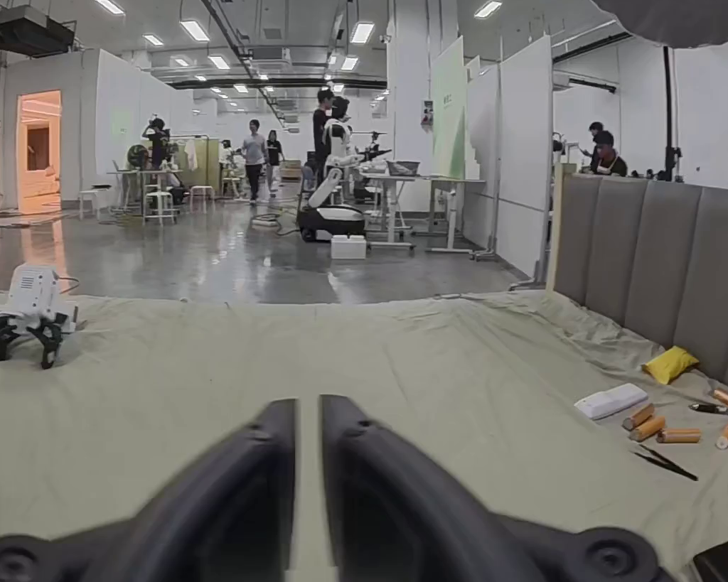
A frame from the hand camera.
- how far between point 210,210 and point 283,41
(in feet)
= 12.3
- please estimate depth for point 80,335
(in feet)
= 2.4
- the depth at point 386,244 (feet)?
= 12.8
